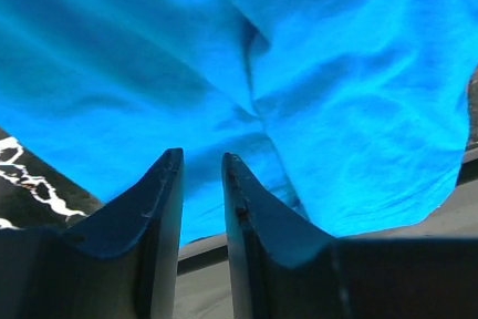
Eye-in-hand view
- which way to nudge the arm for the blue cloth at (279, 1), left or right
= right
- After going 6 cm forward, am I still short of the blue cloth?
= no
